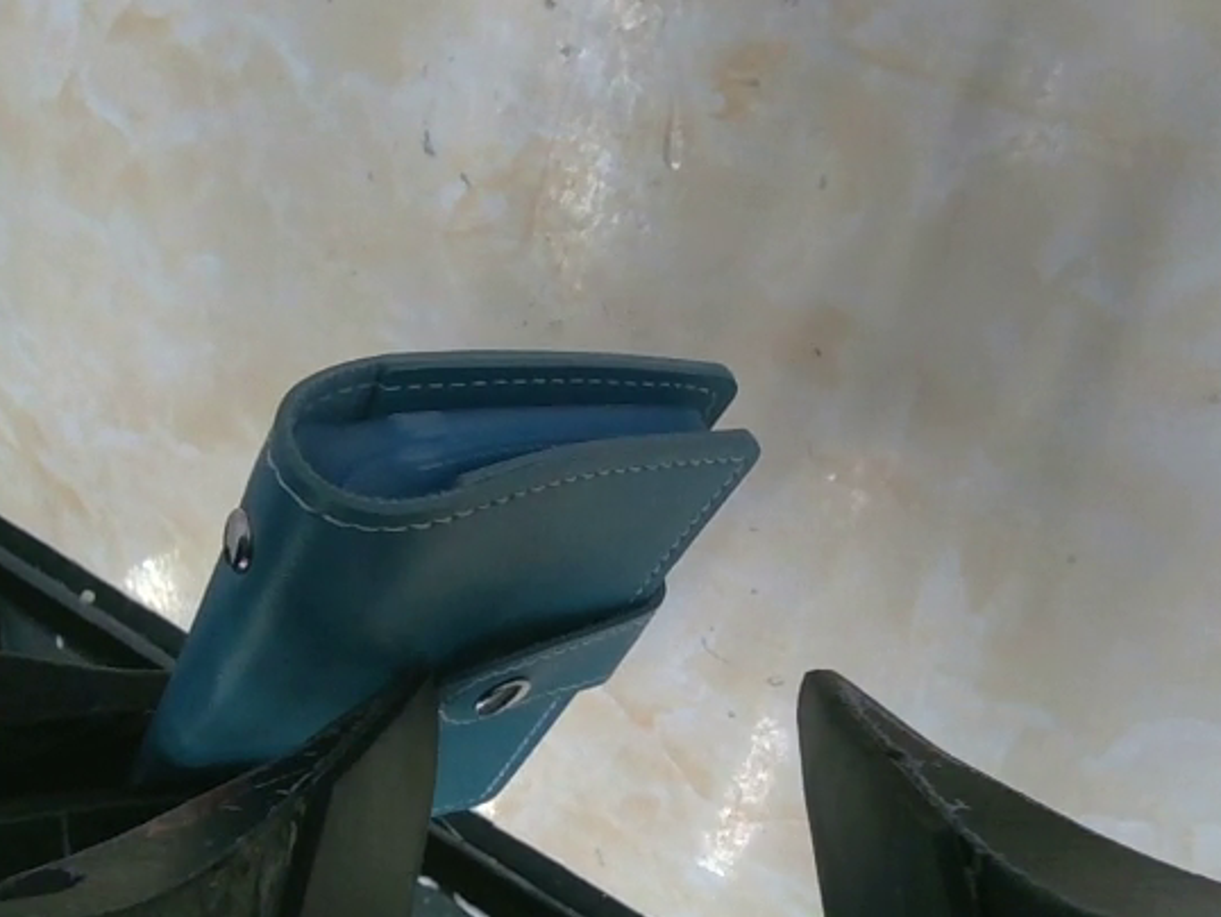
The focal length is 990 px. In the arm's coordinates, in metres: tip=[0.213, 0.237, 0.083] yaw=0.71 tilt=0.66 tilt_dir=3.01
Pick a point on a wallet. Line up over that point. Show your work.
Wallet: at (484, 493)
Going straight down, the gripper lands at: (776, 536)
Error right in the picture: about 0.001 m
Error up in the picture: about 0.041 m
Picture right, in the arm's axes = (cos(yaw), sin(yaw)) = (cos(0.71), sin(0.71)) = (0.758, 0.652)
Picture up, in the arm's axes = (-sin(yaw), cos(yaw)) = (-0.652, 0.758)
Move = error right * picture right + error up * picture up = 0.001 * (0.758, 0.652) + 0.041 * (-0.652, 0.758) = (-0.026, 0.032) m
New position = tip + move = (0.213, 0.237) + (-0.026, 0.032) = (0.187, 0.269) m
Length of the move = sqrt((-0.026)^2 + 0.032^2) = 0.041 m
Lined up before the move (within 0.02 m)? 0.041 >= 0.02, so no
